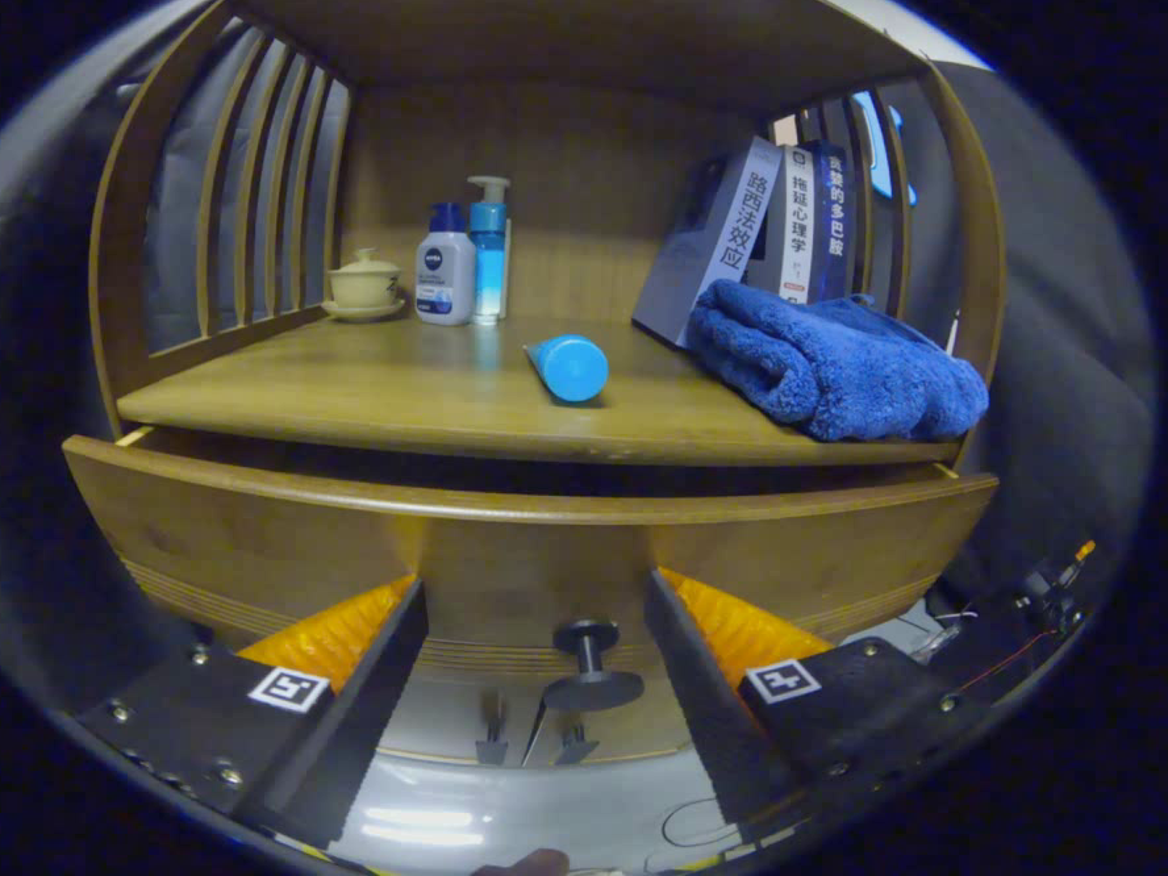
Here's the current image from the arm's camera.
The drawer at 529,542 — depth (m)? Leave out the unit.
0.137

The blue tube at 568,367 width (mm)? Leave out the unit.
34

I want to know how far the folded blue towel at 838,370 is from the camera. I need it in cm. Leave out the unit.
16.5

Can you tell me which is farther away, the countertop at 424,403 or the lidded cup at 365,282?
lidded cup

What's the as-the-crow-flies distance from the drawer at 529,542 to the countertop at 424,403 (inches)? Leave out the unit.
3.9

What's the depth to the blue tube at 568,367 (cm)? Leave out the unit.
20.5

